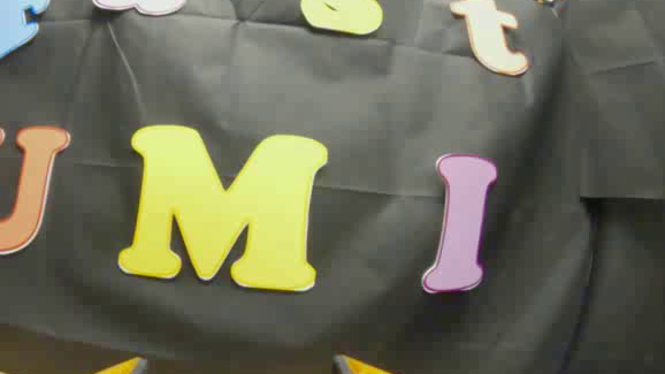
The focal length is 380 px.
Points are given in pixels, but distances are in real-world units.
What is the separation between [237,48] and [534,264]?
2.765 ft

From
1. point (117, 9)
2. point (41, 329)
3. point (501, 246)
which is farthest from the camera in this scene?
point (501, 246)

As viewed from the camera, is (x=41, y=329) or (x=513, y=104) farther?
(x=513, y=104)

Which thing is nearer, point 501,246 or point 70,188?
point 70,188

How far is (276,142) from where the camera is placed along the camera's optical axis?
64.9cm

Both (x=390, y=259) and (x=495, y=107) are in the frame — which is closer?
(x=390, y=259)

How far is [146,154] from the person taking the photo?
1.895ft

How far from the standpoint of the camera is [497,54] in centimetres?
82.0

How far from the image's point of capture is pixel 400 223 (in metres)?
0.69

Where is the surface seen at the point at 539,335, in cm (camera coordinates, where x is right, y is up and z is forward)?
(55.0, -39.0, 74.1)

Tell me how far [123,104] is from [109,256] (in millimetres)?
321

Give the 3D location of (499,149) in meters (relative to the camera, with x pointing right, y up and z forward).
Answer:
(0.386, 0.102, 0.767)

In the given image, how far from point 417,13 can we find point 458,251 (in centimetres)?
63.5

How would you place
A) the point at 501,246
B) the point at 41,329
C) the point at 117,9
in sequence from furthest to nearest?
the point at 501,246 > the point at 117,9 > the point at 41,329

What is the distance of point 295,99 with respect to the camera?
0.68m

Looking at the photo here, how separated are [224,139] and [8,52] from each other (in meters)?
0.57

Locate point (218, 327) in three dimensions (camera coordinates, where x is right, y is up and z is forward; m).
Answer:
(-0.193, -0.281, 0.574)

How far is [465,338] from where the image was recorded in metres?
0.72

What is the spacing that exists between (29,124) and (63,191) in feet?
0.61

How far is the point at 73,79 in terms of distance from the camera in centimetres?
55.3

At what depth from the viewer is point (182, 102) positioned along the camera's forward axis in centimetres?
61.0

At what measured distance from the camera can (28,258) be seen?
1.604 feet

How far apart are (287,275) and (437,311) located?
1.108 ft
